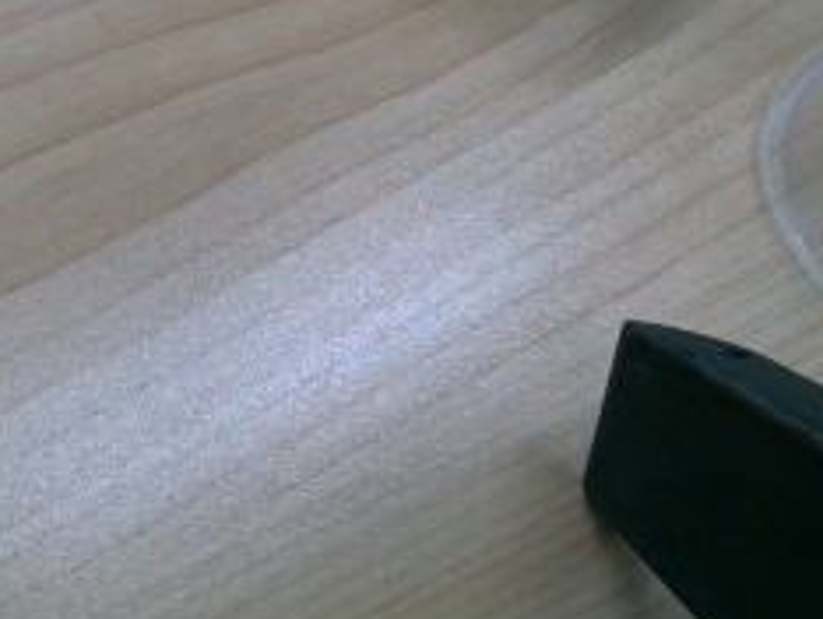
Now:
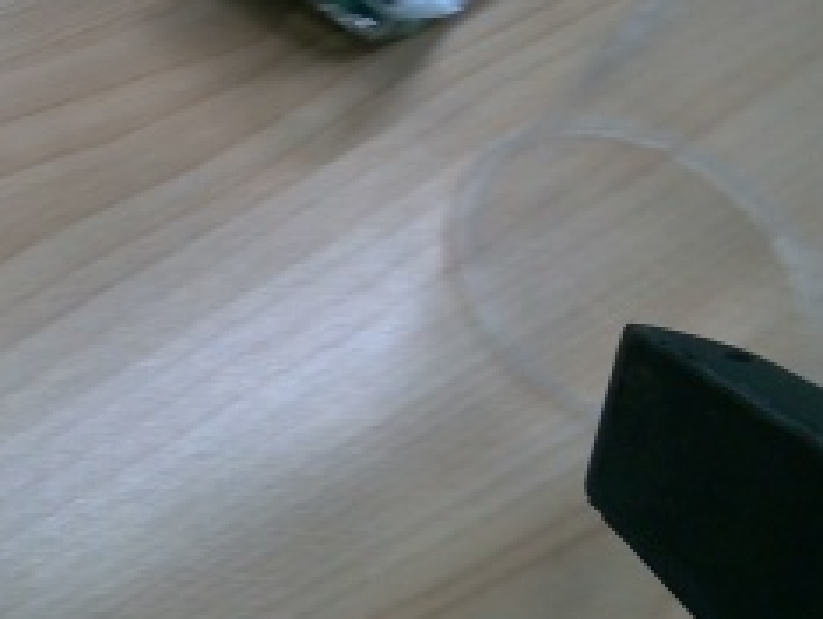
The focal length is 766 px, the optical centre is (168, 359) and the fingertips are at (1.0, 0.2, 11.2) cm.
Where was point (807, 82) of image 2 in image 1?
out of view
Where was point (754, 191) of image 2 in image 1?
out of view
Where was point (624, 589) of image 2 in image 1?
out of view
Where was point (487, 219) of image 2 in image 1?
[804, 147]
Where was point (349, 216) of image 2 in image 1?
[632, 140]
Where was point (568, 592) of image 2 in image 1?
out of view
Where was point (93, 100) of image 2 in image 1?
out of view
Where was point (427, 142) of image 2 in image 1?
[719, 53]
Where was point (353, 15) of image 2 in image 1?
out of view
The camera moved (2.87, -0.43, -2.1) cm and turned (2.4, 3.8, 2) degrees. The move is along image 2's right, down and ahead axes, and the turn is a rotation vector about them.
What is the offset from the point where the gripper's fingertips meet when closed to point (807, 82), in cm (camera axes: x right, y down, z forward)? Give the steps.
Same point in image 1: out of view, so can't triangulate
Depth by eye ≈ 17.0 cm
Right of the camera = (x - centre x) × depth / focal length = (807 - 168) × 17.0 / 766 = 14.2 cm
Down from the camera = (y - centre y) × depth / focal length = (82 - 359) × 17.0 / 766 = -6.1 cm
Offset = (right, down, depth) - fingertips = (14.2, -6.1, 17.0) - (1.0, 0.2, 11.2) = (13.2, -6.3, 5.8) cm
Between the fingers? no
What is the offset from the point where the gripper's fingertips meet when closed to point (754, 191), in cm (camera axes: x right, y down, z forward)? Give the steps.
Same point in image 1: out of view, so can't triangulate
Depth by eye ≈ 15.5 cm
Right of the camera = (x - centre x) × depth / focal length = (754 - 168) × 15.5 / 766 = 11.9 cm
Down from the camera = (y - centre y) × depth / focal length = (191 - 359) × 15.5 / 766 = -3.4 cm
Offset = (right, down, depth) - fingertips = (11.9, -3.4, 15.5) - (1.0, 0.2, 11.2) = (10.9, -3.6, 4.3) cm
Between the fingers? no
